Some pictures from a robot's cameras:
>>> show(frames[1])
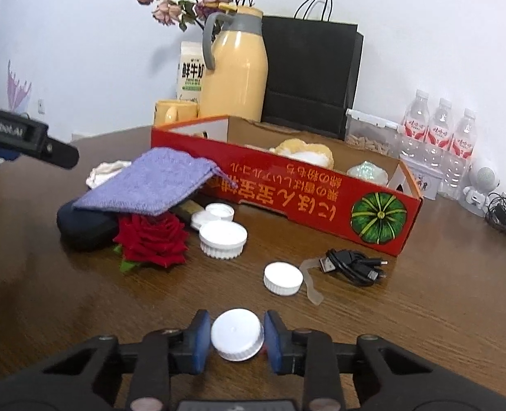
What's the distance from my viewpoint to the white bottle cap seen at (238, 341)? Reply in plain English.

From the viewpoint of this photo, the white bottle cap seen at (238, 341) is 13cm away.

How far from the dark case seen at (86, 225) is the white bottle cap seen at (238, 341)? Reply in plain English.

The segment joining the white bottle cap seen at (238, 341) and the dark case seen at (86, 225) has a length of 17cm.

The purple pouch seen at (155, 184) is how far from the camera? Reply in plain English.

Along the camera's viewing axis, the purple pouch seen at (155, 184) is 26cm out.

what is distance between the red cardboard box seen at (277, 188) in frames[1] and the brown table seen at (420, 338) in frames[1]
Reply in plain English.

The red cardboard box seen at (277, 188) in frames[1] and the brown table seen at (420, 338) in frames[1] are 21cm apart.

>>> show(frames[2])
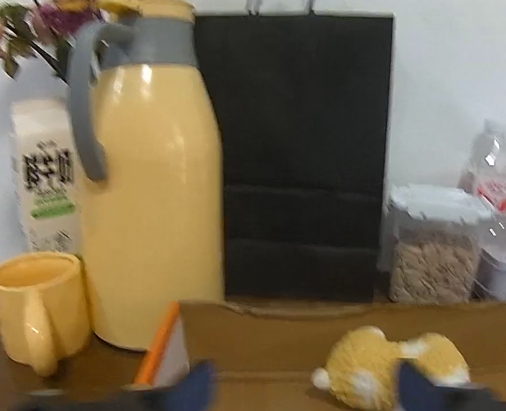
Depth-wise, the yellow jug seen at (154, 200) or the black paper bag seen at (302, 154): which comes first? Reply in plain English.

Of the two, the yellow jug seen at (154, 200) and the black paper bag seen at (302, 154), the one nearest the camera is the yellow jug.

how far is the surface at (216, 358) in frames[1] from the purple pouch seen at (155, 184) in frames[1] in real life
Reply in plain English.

The real-world distance between the purple pouch seen at (155, 184) in frames[1] and the surface at (216, 358) in frames[1] is approximately 16cm.

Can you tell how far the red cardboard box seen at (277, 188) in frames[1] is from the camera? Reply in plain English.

In camera coordinates, the red cardboard box seen at (277, 188) in frames[1] has a depth of 33cm.

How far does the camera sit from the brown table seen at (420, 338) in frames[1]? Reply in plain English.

The camera sees the brown table seen at (420, 338) in frames[1] at a depth of 19cm.

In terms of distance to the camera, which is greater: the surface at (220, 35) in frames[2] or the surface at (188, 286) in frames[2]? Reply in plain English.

Comparing the surface at (220, 35) in frames[2] with the surface at (188, 286) in frames[2], the object at greater depth is the surface at (220, 35) in frames[2].

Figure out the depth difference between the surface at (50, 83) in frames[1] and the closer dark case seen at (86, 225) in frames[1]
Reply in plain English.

The surface at (50, 83) in frames[1] is more remote from the camera than the dark case seen at (86, 225) in frames[1] by 105cm.

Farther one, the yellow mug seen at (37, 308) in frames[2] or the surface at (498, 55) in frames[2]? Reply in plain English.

Between the yellow mug seen at (37, 308) in frames[2] and the surface at (498, 55) in frames[2], the one lying at greater depth is the surface at (498, 55) in frames[2].

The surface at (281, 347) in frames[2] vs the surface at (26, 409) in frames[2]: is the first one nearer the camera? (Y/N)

N.

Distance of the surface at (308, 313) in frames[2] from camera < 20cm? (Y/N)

N.

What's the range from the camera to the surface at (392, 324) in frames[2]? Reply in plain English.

Seen from the camera, the surface at (392, 324) in frames[2] lies at a depth of 31cm.

